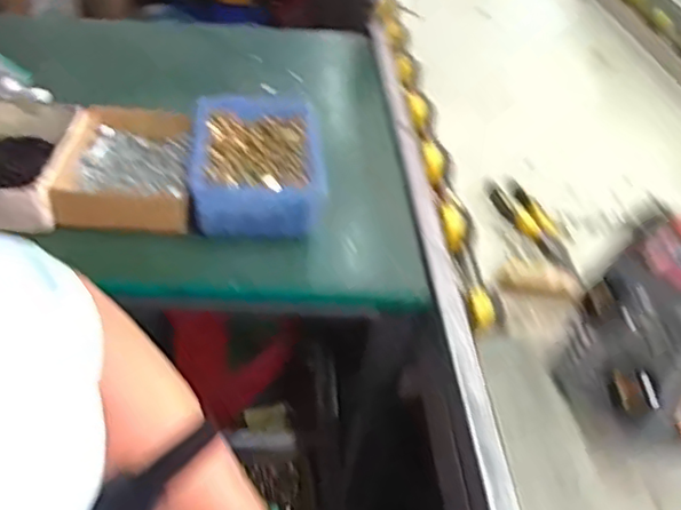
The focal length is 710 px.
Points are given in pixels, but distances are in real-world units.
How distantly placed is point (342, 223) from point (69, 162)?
698mm

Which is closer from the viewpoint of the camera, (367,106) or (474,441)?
(474,441)

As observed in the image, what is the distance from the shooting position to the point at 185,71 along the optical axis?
111.0 centimetres

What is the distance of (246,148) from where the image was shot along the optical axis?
2.667 feet

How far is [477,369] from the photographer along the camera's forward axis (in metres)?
0.598

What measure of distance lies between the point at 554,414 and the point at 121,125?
55.1cm

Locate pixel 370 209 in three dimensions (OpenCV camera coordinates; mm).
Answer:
(55, -84, 1331)

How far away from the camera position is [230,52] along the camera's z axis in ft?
3.651

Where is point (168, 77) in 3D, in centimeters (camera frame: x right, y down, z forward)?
(-26.9, -27.9, 110.2)

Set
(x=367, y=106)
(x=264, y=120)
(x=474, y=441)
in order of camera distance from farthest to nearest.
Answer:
(x=367, y=106) > (x=264, y=120) > (x=474, y=441)

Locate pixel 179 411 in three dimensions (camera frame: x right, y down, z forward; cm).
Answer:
(-9.7, 9.4, 42.3)

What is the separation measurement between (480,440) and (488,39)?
122.7 cm

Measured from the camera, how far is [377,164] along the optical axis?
1.248 m

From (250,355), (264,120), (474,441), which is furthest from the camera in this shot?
(250,355)

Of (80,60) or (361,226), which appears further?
(361,226)

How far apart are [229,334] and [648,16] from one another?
1076 mm

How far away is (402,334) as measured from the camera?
821mm

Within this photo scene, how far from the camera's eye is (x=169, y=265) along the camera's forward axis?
27.22 inches

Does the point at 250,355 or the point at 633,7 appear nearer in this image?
the point at 250,355

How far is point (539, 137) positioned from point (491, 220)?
451 millimetres

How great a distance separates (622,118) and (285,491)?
93.6 centimetres

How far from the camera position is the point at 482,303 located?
711 millimetres

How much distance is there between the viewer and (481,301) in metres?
0.711
